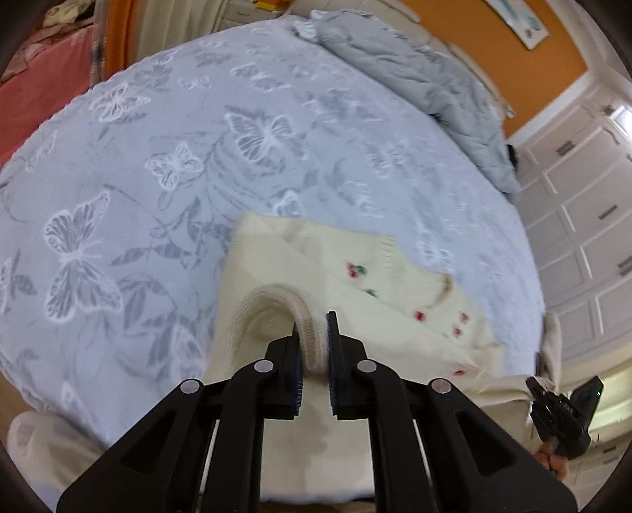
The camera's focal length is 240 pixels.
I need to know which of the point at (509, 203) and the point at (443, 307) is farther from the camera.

Probably the point at (509, 203).

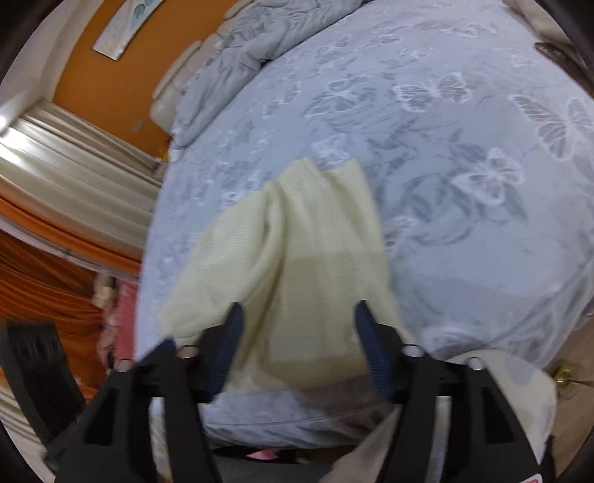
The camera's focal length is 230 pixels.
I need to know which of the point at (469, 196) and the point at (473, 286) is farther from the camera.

Probably the point at (469, 196).

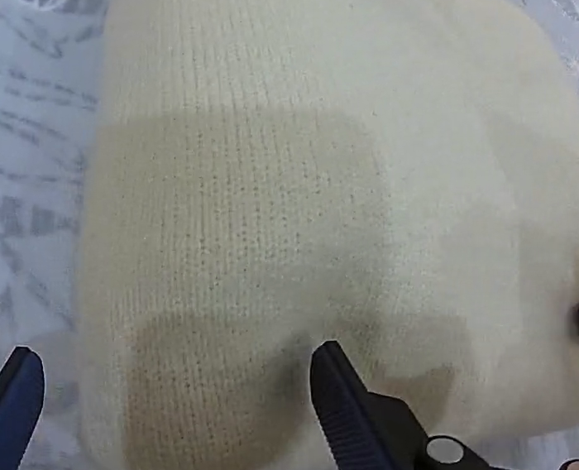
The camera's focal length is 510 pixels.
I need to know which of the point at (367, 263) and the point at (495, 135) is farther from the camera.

Probably the point at (495, 135).

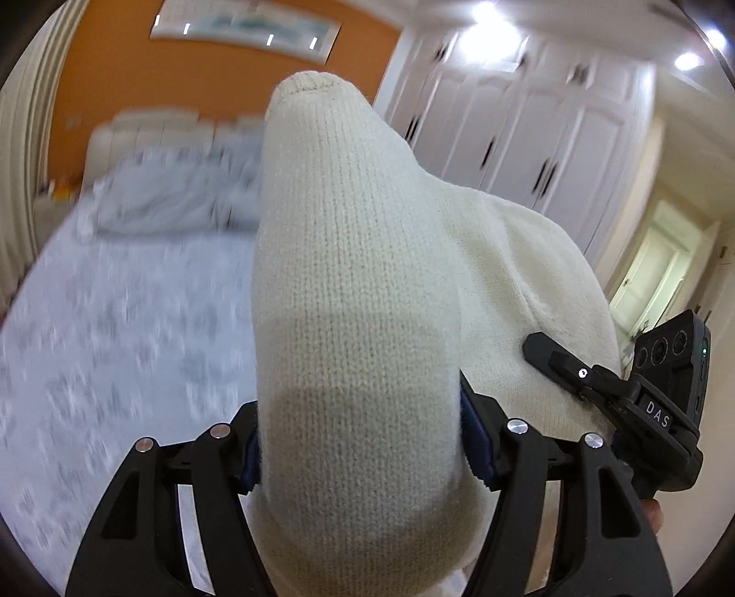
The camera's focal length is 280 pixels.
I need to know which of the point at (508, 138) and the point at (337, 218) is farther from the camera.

Probably the point at (508, 138).

